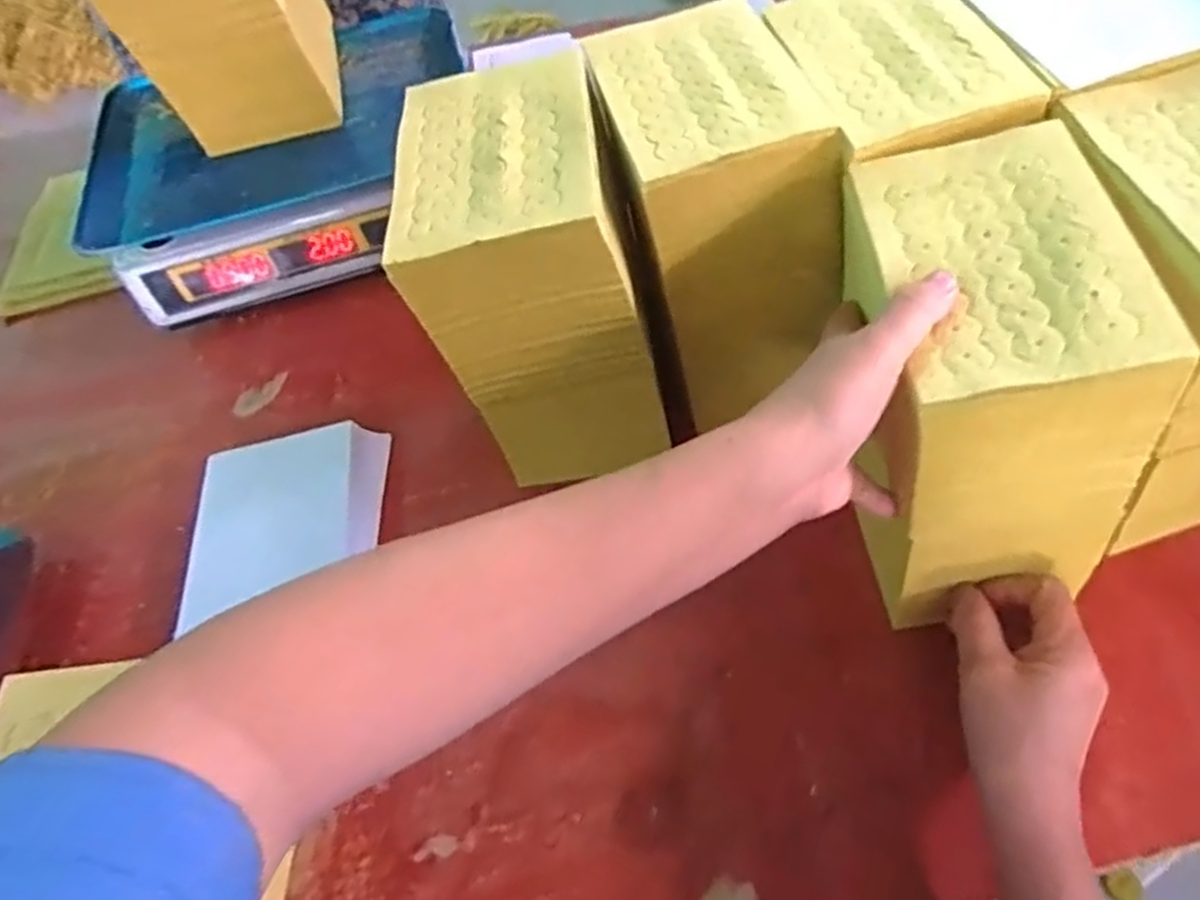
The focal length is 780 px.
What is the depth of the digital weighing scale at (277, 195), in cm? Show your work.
Edge pixels: (86, 167), (461, 73)
Physical size ≈ 38.0 cm
Size in pixels = √((461 − 86)² + (167 − 73)²) = 387 px
Distance from the camera = focal length × physical size ÷ size in pixels = 780 × 38.0 ÷ 387 = 76.6 cm
